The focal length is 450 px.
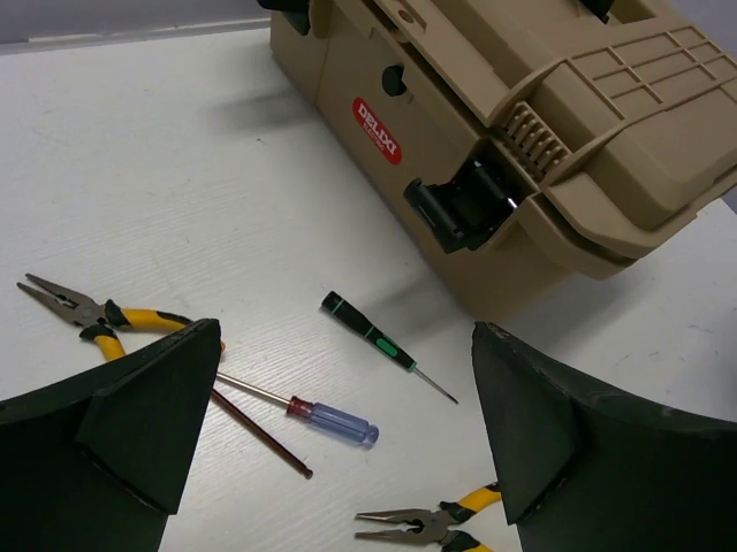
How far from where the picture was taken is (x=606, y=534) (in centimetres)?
7.2

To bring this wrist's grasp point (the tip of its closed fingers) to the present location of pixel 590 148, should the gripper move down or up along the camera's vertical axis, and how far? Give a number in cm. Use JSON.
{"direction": "up", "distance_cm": 9.1}

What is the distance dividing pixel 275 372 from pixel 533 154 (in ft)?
0.816

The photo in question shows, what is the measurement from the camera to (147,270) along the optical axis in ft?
1.237

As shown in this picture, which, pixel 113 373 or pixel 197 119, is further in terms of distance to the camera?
pixel 197 119

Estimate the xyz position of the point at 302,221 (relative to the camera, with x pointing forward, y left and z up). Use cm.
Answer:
(43.9, 5.6, 5.7)

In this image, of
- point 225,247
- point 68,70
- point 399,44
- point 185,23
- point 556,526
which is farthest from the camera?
point 185,23

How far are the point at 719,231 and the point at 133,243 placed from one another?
0.717 metres

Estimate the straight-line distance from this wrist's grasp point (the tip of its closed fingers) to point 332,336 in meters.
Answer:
0.245

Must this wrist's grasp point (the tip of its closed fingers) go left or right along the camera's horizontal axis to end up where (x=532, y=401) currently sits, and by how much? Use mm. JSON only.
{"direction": "right", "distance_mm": 42}

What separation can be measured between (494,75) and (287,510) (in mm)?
330

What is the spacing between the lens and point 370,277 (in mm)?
429

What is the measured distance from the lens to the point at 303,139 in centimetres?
48.7

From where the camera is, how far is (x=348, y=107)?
0.446m

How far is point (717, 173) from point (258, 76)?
444mm

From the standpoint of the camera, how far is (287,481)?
1.085ft

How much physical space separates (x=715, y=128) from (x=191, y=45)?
504 mm

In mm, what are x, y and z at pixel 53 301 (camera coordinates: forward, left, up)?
(340, 232, -16)

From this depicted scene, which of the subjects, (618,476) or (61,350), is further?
(61,350)

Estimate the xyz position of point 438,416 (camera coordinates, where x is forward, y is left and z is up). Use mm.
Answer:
(383, -66, -116)

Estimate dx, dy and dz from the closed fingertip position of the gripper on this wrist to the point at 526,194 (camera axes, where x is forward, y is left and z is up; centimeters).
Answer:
(14.8, -11.6, 7.3)

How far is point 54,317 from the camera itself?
341 millimetres

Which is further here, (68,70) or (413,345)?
(68,70)

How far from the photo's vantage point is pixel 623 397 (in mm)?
82

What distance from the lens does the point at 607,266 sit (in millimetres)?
276

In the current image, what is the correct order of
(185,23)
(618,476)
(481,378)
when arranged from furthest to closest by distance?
(185,23) → (481,378) → (618,476)

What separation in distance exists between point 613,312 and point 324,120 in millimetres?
383
